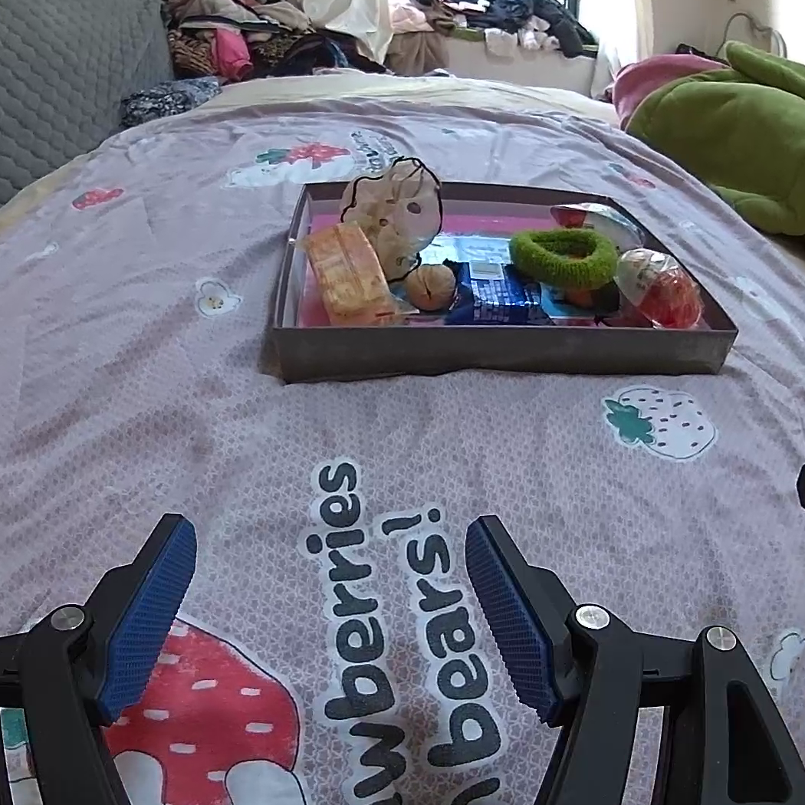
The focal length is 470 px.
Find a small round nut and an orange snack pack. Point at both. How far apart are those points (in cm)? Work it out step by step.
Small round nut: pixel (429, 286), depth: about 27.6 cm
Orange snack pack: pixel (346, 275), depth: about 26.5 cm
Offset across the image: about 5.0 cm
Depth offset = 27.6 - 26.5 = 1.1 cm
Straight-line distance = sqrt(offset across the image^2 + depth offset^2) = sqrt(5.0^2 + 1.1^2) = 5.1 cm
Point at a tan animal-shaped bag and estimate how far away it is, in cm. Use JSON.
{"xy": [394, 209], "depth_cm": 30.2}
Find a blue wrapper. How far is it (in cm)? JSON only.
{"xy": [491, 292], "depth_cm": 26.3}
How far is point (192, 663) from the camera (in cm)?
13.8
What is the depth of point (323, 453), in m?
0.211
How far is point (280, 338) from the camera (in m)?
0.242
